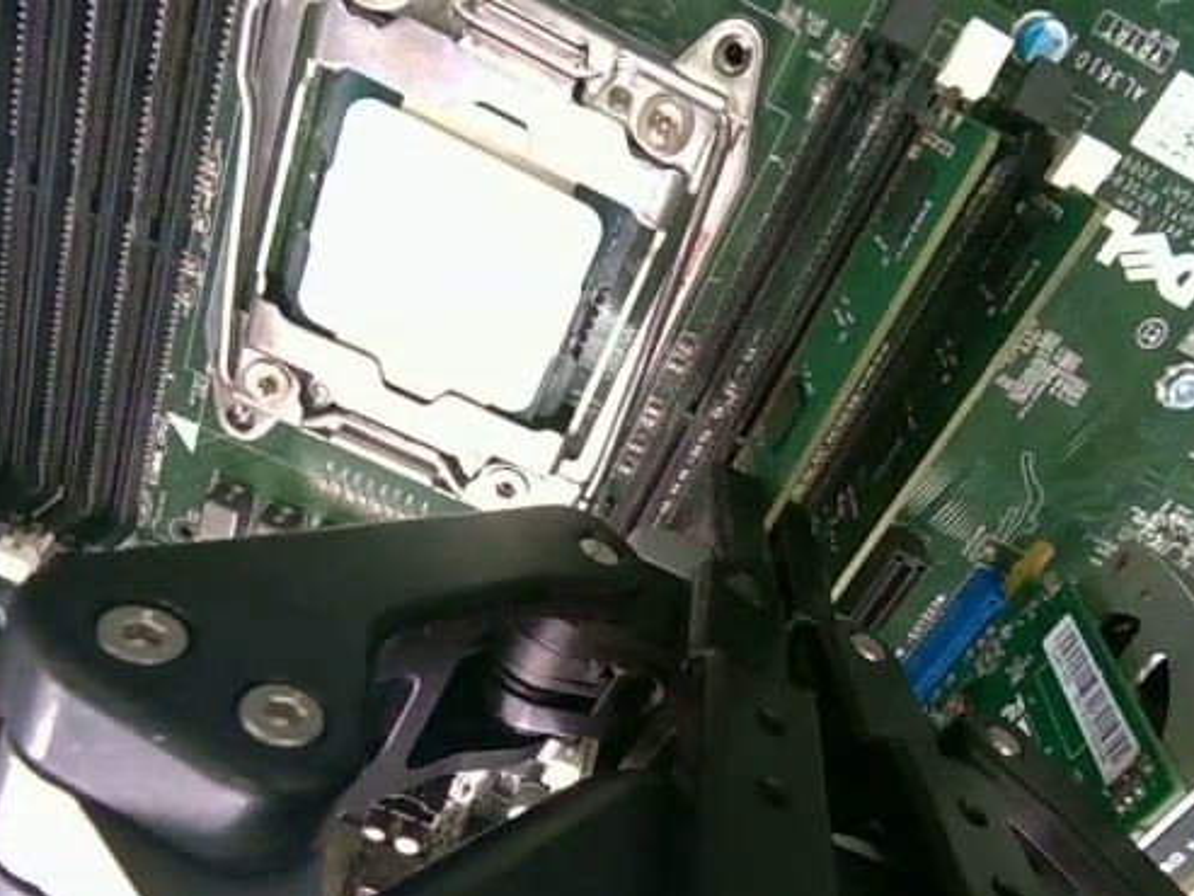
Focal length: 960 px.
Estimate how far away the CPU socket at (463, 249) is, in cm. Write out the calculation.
Real span ≈ 7.9 cm
Edge pixels: (229, 227), (699, 272)
Span in the image = sqrt((699 - 229)^2 + (272 - 227)^2) = 472 px
Distance from the camera = focal length * real span / span in the image = 960 * 7.9 / 472 = 16.1 cm
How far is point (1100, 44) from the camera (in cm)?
13.9
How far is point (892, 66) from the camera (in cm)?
13.1
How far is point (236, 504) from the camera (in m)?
0.19
